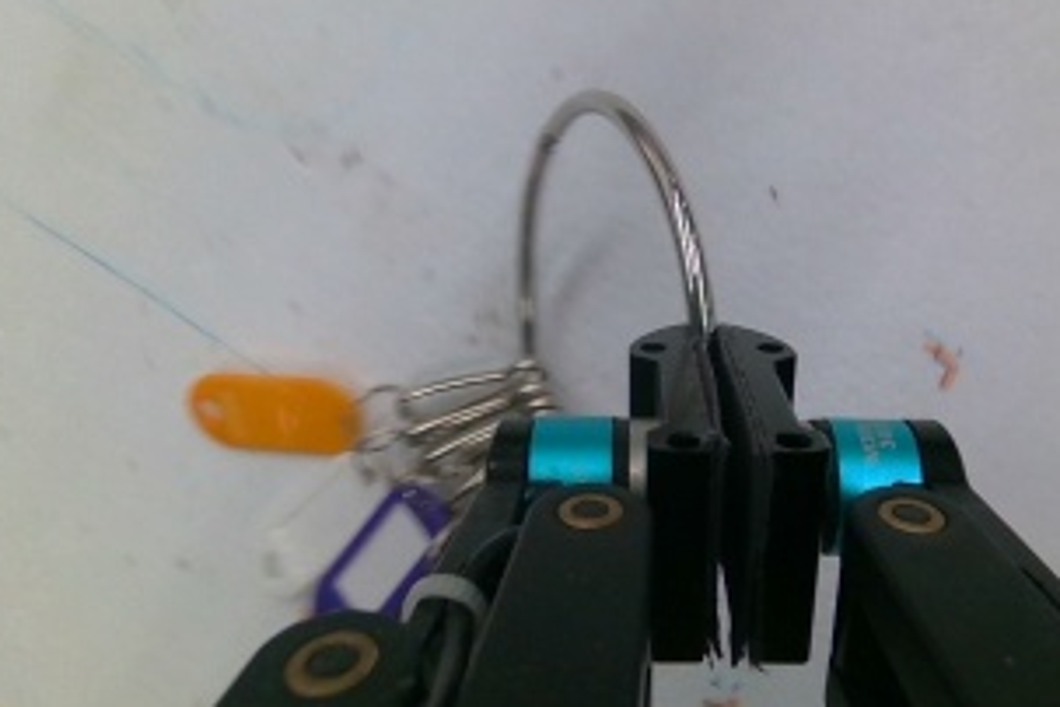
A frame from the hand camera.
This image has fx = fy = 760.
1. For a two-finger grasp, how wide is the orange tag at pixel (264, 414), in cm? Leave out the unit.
1.9
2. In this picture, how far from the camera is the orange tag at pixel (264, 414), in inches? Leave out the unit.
7.8
